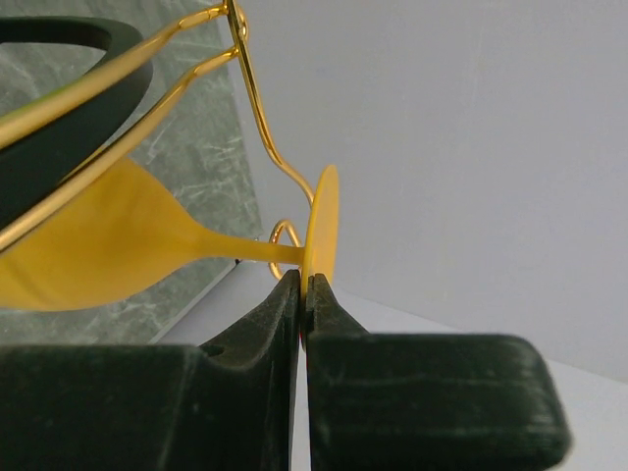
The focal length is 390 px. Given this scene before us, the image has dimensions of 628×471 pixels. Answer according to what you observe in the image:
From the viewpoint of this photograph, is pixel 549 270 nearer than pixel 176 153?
Yes

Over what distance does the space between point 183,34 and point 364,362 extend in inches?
18.16

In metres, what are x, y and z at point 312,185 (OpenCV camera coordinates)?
(-0.012, -0.062, 0.517)

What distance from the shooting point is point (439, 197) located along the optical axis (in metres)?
0.428

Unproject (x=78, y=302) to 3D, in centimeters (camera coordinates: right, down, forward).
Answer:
(-10.5, 3.0, 16.4)

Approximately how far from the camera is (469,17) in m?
0.322

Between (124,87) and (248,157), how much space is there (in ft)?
1.544

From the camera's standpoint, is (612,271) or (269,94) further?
(269,94)

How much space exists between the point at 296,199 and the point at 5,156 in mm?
482

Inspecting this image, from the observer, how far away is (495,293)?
0.452 metres

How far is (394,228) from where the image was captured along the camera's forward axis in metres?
0.479

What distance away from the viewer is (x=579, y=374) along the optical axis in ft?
1.428

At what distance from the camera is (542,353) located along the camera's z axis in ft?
1.496

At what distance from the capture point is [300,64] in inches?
16.80

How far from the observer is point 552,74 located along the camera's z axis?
314 millimetres

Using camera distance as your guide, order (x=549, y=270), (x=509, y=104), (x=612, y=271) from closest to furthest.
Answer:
(x=509, y=104) → (x=612, y=271) → (x=549, y=270)

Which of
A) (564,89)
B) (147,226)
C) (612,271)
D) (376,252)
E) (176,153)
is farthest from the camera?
(376,252)

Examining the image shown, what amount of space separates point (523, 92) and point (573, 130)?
5.3 cm

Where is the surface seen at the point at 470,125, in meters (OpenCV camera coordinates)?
(0.144, -0.104, 0.371)

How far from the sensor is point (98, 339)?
15.92 inches

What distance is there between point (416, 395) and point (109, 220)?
0.156 m

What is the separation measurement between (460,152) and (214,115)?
29.3cm

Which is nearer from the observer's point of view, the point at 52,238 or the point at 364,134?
the point at 52,238
